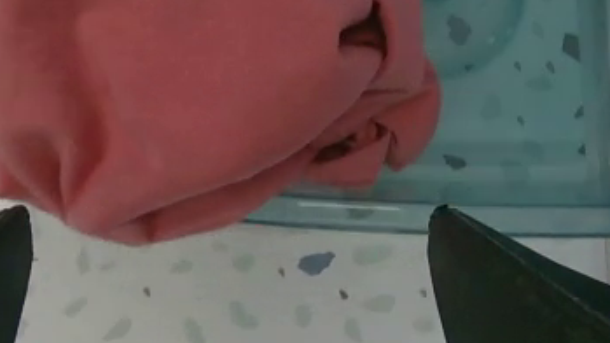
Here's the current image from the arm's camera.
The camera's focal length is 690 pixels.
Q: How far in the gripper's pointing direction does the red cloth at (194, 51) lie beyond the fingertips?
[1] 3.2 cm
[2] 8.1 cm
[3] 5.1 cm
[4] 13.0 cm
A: 2
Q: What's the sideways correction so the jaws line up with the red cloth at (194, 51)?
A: left: 1.1 cm
